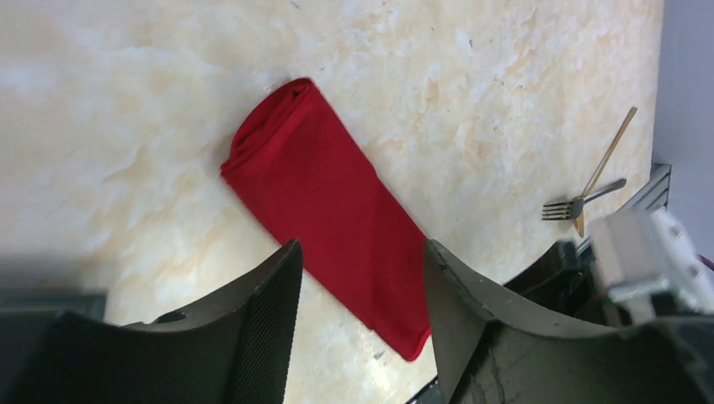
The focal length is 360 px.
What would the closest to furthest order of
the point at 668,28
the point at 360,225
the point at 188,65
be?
1. the point at 188,65
2. the point at 360,225
3. the point at 668,28

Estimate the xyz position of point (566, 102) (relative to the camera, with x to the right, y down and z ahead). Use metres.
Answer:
(0.226, -0.111, 0.402)

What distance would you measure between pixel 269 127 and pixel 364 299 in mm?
151

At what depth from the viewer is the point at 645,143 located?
54.6 centimetres

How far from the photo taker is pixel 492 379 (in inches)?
2.80

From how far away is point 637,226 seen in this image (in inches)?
6.45

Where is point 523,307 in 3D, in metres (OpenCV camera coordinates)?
(0.036, 0.023, 0.080)

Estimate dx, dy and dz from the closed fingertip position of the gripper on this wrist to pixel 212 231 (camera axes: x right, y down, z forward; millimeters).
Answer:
(-91, -1, 70)

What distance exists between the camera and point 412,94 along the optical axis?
280 millimetres

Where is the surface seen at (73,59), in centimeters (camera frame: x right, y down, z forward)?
(-13.4, -6.6, 16.6)

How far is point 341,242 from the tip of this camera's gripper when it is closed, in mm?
121

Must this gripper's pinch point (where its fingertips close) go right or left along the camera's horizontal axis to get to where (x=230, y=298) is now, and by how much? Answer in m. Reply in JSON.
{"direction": "left", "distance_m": 0.032}

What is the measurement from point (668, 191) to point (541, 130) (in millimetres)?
439

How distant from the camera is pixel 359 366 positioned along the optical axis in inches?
12.38

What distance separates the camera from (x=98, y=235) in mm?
187

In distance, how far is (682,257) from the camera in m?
0.156

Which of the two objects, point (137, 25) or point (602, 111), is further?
point (602, 111)

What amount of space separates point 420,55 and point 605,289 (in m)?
0.201

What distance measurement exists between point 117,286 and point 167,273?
25 mm

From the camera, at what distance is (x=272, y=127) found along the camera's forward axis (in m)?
0.217

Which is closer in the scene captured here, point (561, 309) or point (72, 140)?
point (72, 140)

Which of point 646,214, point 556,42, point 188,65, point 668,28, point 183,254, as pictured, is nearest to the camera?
point 646,214

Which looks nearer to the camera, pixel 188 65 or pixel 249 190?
pixel 188 65

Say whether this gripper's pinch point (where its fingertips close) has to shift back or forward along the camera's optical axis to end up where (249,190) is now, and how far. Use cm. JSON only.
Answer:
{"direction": "forward", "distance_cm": 7.2}

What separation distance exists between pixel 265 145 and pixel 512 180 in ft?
0.877

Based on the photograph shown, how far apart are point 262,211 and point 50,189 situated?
0.104m

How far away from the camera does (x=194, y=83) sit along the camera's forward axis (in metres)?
0.196
